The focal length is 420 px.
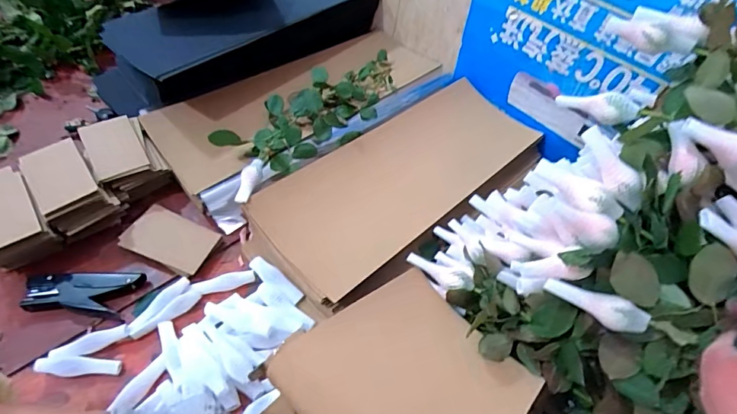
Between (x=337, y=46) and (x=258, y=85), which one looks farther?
(x=337, y=46)

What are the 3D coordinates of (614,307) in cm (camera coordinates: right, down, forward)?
(23.6, 9.6, 40.6)

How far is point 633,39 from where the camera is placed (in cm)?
50.4

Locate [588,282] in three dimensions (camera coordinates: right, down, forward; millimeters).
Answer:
(226, 78, 434)

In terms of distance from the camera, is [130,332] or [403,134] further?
[403,134]

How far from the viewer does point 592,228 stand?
40.6cm

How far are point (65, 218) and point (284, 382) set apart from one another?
46.5 centimetres

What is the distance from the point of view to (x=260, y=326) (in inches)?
23.36

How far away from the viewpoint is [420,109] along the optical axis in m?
0.849

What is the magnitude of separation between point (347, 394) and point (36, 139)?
2.770ft

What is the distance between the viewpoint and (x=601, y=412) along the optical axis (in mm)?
467

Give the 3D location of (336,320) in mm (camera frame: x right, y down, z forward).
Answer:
(-34, 123, 459)

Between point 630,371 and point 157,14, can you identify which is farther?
point 157,14

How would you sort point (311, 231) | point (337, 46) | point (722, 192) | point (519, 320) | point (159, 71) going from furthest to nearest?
1. point (337, 46)
2. point (159, 71)
3. point (311, 231)
4. point (519, 320)
5. point (722, 192)

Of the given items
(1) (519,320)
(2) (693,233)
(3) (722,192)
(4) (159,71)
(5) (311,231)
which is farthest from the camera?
(4) (159,71)

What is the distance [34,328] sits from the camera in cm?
62.2

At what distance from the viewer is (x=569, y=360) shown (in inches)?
19.03

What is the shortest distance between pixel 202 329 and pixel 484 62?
73.4cm

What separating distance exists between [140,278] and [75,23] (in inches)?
30.92

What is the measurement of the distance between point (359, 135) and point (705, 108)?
51.5cm

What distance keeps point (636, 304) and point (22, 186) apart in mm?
880

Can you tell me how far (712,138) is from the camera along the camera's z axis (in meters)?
0.392

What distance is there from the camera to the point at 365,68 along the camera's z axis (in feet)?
2.950
